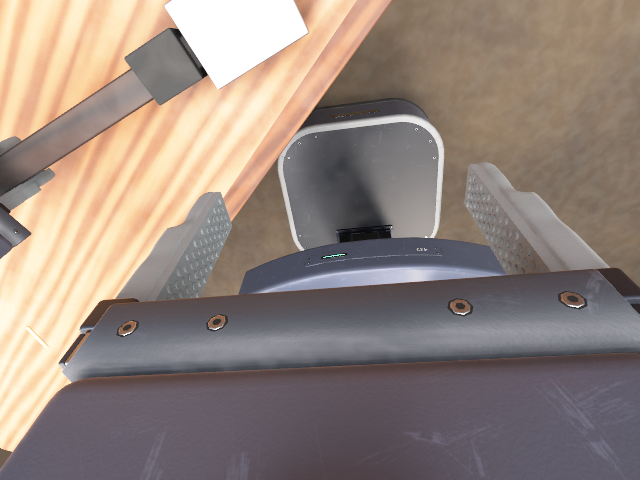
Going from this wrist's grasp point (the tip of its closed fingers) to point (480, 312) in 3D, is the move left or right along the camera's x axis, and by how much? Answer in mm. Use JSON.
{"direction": "right", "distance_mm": 21}

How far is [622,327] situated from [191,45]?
1.158 feet

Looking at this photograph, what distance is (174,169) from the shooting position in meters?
0.454

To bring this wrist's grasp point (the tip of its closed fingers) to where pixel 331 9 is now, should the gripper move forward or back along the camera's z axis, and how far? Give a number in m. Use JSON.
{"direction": "forward", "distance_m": 0.184}

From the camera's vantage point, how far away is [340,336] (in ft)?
0.221

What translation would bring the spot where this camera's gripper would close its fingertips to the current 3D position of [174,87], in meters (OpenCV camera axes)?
(-0.144, -0.121, 0.159)

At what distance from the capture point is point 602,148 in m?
1.194

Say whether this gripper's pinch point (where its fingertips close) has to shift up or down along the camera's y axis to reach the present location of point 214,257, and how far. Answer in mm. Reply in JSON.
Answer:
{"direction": "down", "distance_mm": 27}

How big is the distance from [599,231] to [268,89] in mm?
1538

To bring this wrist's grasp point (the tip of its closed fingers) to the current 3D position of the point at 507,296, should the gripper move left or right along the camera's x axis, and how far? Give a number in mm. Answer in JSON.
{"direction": "right", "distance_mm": 27}

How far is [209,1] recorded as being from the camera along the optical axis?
11.62 inches

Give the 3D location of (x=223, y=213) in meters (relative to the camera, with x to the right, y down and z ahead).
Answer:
(-0.045, -0.012, 0.164)

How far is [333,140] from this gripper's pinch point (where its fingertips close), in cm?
83.9

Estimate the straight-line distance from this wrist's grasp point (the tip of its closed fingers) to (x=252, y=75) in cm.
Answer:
28.7

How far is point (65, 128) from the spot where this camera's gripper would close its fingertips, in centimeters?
32.2

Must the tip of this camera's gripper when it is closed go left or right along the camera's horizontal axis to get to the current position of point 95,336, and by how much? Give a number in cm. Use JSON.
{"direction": "left", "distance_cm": 6.0}

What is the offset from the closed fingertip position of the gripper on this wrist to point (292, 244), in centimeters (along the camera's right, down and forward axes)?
(-12.7, 3.9, 132.2)

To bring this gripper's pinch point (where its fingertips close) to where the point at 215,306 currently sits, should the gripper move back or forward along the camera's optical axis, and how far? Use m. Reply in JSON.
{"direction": "back", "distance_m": 0.083}

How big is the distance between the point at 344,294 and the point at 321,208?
1.016 metres

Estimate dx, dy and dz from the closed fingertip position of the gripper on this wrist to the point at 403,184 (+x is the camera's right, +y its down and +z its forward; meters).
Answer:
(0.236, -0.144, 0.866)
